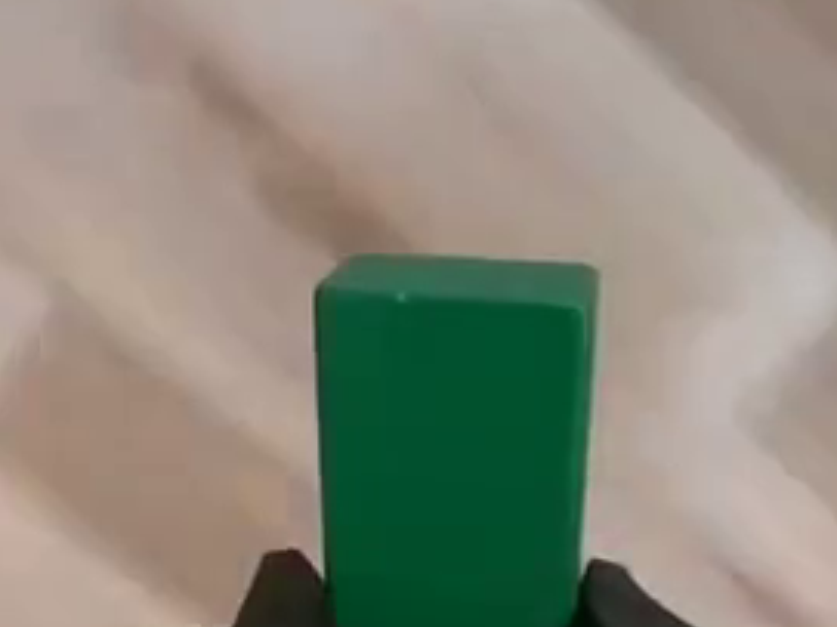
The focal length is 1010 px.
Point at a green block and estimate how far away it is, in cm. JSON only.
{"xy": [452, 335], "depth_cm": 8.3}
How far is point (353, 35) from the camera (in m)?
0.15
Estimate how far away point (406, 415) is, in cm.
8.7
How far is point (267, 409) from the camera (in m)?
0.17
